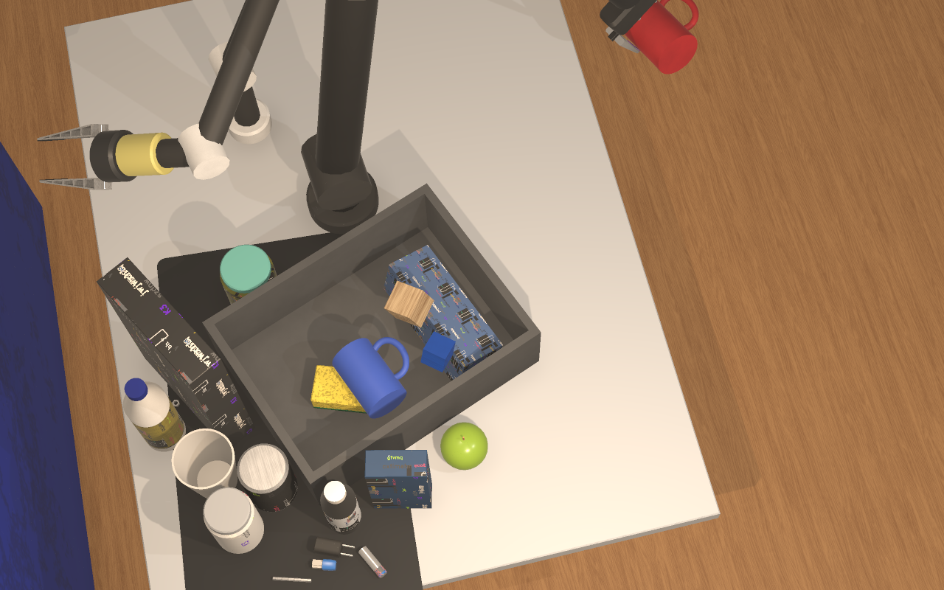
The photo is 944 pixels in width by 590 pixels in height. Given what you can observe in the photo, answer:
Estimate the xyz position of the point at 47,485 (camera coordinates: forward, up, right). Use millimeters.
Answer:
(2567, -333, -742)

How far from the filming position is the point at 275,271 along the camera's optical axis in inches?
88.76

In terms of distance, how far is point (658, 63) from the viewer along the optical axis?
2166mm

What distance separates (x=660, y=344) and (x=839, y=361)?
0.769 meters

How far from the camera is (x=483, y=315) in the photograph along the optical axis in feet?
7.519

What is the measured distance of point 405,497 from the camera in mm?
2118

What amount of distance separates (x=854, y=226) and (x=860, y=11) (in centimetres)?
52.7

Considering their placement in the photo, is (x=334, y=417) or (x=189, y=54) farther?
(x=189, y=54)

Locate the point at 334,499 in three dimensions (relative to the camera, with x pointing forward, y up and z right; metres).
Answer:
(2.032, -0.283, -0.190)

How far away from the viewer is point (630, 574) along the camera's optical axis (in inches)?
108.08

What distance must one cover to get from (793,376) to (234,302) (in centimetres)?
119.8

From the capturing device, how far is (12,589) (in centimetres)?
220.1

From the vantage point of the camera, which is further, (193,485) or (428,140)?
(428,140)

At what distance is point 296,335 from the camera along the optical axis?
2.284 metres

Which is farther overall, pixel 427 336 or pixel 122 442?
pixel 122 442

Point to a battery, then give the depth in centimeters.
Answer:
[372,562], 213.1 centimeters

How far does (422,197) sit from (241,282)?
303 millimetres

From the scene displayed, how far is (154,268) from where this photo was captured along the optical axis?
233.7 cm
